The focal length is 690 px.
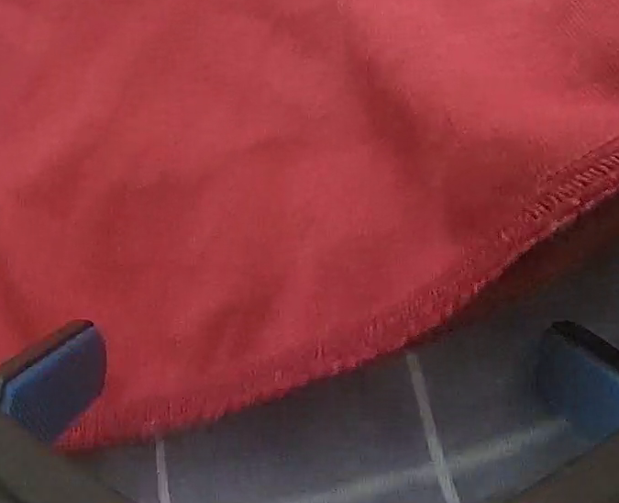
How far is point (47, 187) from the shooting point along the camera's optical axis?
0.21 metres

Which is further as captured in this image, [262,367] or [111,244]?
[111,244]

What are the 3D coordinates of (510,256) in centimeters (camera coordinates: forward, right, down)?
(13.8, 4.1, 0.2)

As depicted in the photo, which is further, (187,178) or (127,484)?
(187,178)

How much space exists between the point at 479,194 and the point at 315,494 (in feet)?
0.27

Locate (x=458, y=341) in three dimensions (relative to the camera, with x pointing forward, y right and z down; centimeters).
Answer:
(16.6, 3.6, 2.3)

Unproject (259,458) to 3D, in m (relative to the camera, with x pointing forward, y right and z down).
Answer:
(0.168, -0.012, 0.052)

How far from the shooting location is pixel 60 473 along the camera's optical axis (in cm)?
7.3

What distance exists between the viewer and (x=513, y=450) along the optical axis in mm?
152

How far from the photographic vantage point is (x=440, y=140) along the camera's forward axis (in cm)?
16.6

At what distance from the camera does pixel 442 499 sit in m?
0.15

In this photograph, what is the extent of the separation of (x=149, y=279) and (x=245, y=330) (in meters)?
0.03

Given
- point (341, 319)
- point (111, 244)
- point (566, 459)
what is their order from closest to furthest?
point (566, 459), point (341, 319), point (111, 244)

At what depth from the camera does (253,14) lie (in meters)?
0.21

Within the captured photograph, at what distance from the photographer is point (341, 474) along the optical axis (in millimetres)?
162

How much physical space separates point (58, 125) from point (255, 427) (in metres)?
0.12

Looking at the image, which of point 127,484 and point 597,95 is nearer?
point 597,95

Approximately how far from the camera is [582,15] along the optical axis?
0.540ft

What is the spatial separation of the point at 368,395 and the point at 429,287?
31 mm

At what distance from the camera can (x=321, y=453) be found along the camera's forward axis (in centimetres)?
16.5

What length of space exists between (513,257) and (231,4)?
0.14m

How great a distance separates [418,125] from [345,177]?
0.080 feet

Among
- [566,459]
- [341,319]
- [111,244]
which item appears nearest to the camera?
[566,459]
